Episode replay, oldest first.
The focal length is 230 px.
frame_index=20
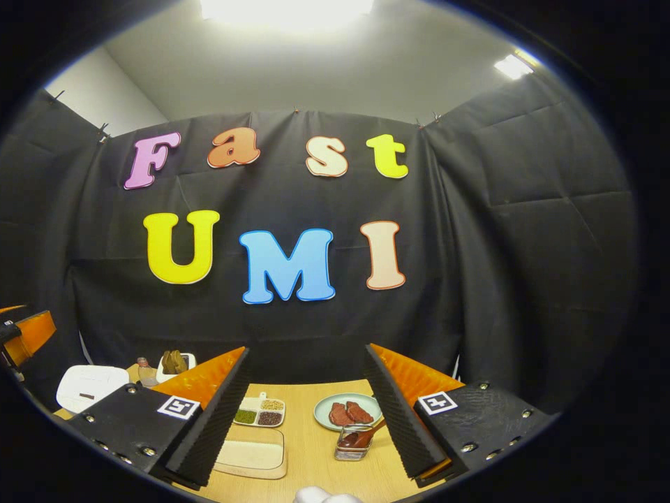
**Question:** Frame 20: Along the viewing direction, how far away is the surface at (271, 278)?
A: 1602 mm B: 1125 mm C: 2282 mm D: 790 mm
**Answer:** D

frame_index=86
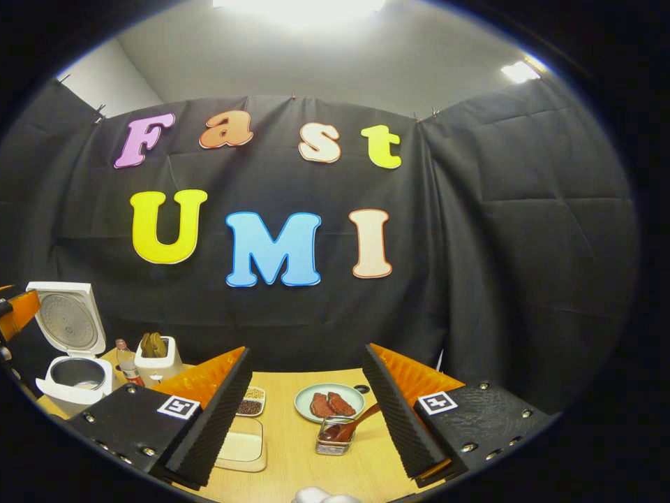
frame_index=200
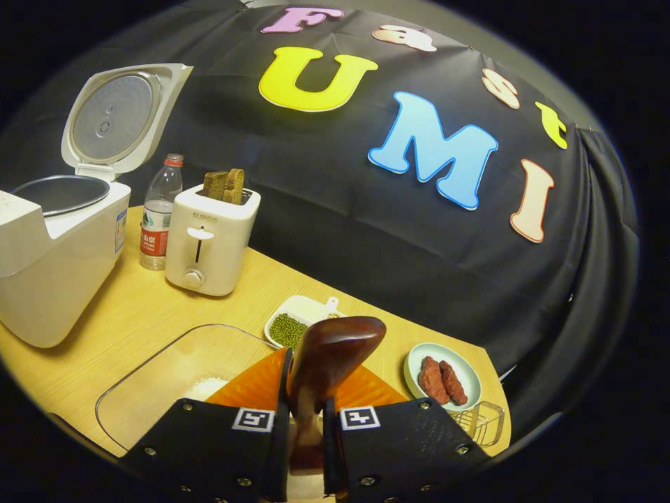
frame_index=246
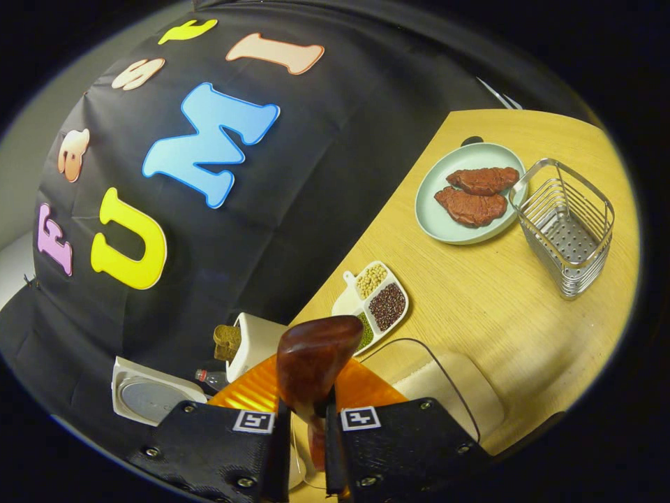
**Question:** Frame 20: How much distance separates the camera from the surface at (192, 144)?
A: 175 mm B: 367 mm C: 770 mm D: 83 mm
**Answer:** C

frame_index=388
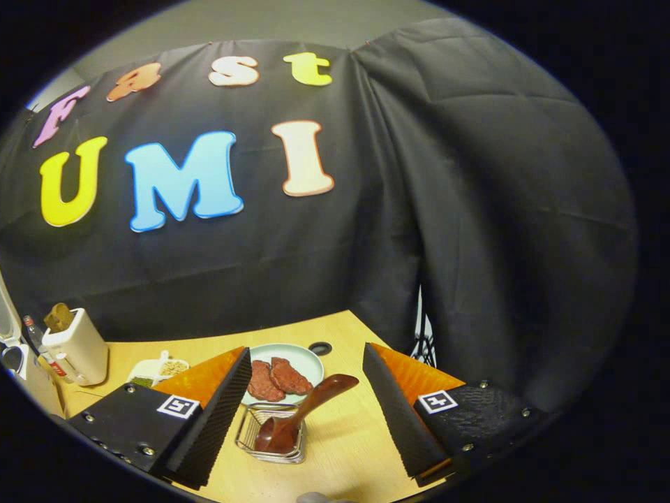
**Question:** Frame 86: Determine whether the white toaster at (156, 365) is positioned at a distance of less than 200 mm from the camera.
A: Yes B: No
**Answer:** B

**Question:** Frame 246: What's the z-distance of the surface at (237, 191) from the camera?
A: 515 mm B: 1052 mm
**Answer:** A

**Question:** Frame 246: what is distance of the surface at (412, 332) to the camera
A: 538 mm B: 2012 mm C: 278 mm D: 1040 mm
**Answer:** C

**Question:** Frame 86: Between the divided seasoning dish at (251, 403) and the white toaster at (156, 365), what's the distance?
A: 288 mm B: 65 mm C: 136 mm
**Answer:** A

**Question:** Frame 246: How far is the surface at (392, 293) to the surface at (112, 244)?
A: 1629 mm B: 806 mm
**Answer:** B

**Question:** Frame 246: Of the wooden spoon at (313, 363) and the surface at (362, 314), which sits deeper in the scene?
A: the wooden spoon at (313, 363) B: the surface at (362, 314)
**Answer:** B

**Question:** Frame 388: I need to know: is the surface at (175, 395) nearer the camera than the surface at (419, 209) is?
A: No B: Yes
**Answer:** B

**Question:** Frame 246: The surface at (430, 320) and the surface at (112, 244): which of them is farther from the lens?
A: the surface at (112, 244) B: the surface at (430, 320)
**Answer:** A

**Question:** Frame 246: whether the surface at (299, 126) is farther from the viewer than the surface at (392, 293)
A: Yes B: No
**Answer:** A

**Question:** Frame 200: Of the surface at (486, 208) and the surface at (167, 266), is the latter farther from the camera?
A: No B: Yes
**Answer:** A

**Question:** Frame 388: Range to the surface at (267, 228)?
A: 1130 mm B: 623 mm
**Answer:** B

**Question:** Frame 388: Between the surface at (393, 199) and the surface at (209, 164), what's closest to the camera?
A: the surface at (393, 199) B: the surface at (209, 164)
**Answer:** B

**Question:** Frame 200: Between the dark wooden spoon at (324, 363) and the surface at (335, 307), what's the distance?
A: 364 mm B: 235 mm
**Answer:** A

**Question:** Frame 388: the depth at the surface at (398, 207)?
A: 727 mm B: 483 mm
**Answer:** A

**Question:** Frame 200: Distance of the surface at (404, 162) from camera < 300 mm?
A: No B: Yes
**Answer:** A

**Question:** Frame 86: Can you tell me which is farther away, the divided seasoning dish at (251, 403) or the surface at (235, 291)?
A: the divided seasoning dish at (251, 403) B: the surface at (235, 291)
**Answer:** B

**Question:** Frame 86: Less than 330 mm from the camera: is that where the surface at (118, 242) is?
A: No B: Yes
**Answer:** A

